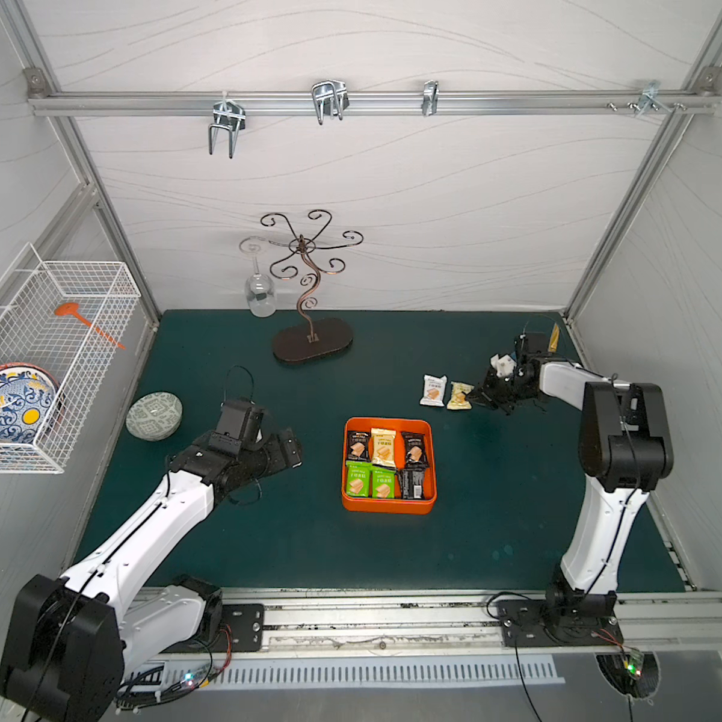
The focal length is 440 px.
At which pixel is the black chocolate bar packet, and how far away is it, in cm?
(412, 475), 89.9 cm
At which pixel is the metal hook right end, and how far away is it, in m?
(650, 101), 0.780 m
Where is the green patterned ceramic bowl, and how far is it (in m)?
(151, 417), 1.001 m
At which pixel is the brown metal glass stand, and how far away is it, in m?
(330, 339), 1.168 m
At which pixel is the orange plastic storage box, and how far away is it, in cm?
(381, 505), 87.4 cm
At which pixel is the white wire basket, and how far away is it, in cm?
(18, 384), 62.8 cm
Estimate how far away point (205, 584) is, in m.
0.684
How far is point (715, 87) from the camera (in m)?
0.797
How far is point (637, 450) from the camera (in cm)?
55.9
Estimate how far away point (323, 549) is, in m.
0.834
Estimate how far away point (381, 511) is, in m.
0.886
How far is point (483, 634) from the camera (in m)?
0.747
